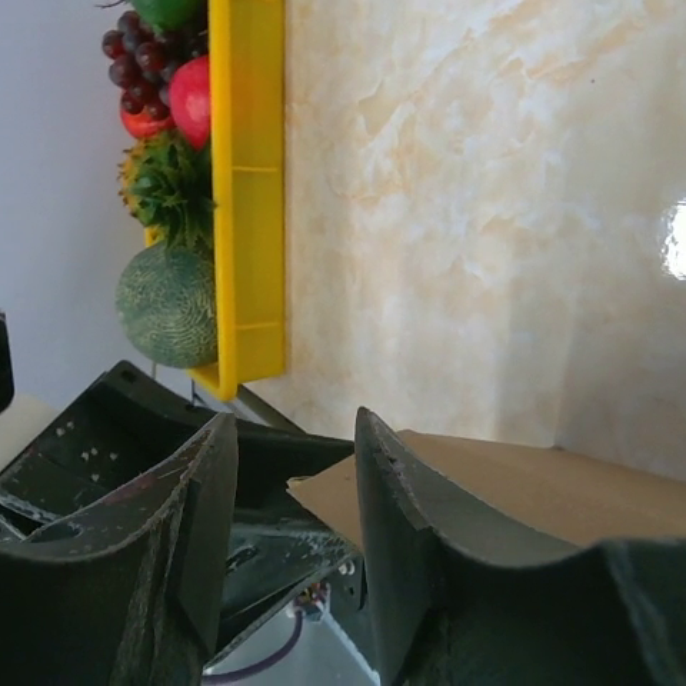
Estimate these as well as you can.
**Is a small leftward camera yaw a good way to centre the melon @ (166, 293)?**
yes

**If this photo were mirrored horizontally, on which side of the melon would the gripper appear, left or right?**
left

